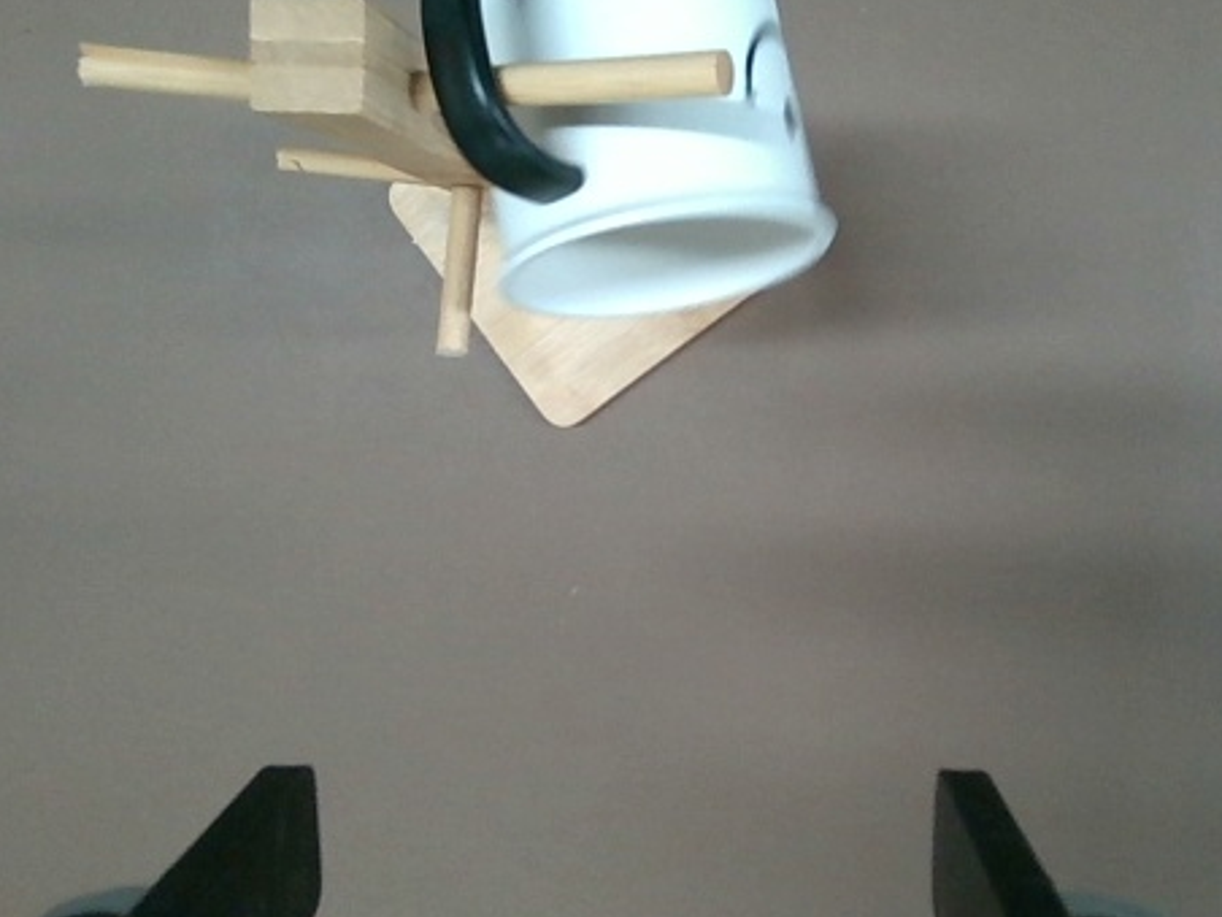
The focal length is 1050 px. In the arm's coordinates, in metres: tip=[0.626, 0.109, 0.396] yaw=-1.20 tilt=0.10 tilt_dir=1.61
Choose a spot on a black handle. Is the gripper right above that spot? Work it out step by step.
Black handle: at (487, 136)
Where the gripper would land: (743, 503)
Offset right in the image: about -0.040 m
Offset up in the image: about 0.125 m
Image right, in the arm's axes = (cos(yaw), sin(yaw)) = (cos(-1.20), sin(-1.20)) = (0.362, -0.932)
Image up, in the arm's axes = (-sin(yaw), cos(yaw)) = (0.932, 0.362)
Move = offset right * image right + offset up * image up = -0.040 * (0.362, -0.932) + 0.125 * (0.932, 0.362) = (0.102, 0.083) m
New position = tip + move = (0.626, 0.109) + (0.102, 0.083) = (0.728, 0.192) m
Distance to move = sqrt(0.102^2 + 0.083^2) = 0.132 m
Lined up (within 0.02 m)? 0.132 >= 0.02, so no
